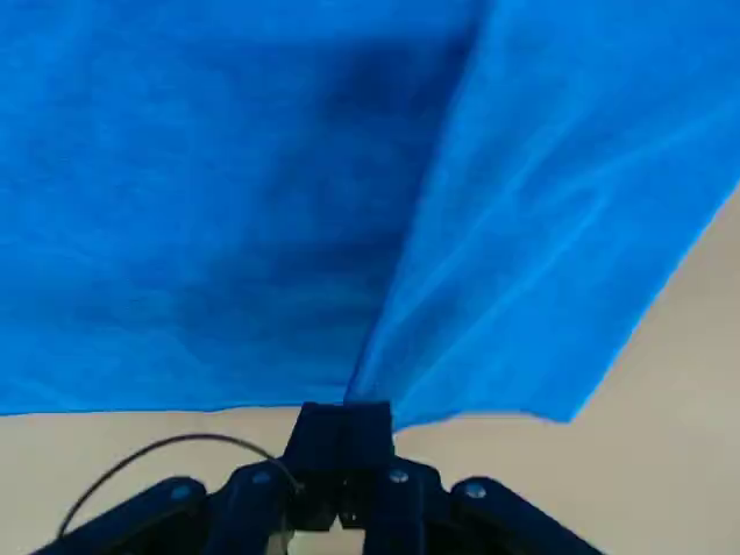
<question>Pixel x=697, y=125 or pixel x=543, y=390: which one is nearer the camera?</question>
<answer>Pixel x=697, y=125.</answer>
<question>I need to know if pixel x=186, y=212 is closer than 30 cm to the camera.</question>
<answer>Yep.</answer>
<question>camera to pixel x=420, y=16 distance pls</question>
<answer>19.5 cm.</answer>
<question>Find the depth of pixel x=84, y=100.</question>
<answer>20.8 cm.</answer>
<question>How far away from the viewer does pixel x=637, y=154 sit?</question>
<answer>23.3 cm.</answer>
